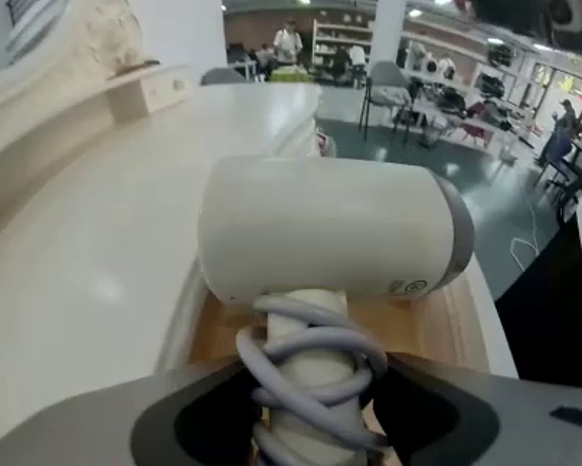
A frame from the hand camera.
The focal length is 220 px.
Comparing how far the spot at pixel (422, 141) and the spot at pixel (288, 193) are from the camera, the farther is the spot at pixel (422, 141).
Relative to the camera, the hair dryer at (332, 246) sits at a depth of 7.0 cm.
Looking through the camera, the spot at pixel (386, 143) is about 209.0 cm away.
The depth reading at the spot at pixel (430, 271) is 7.3 cm.
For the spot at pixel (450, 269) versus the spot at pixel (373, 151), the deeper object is the spot at pixel (373, 151).
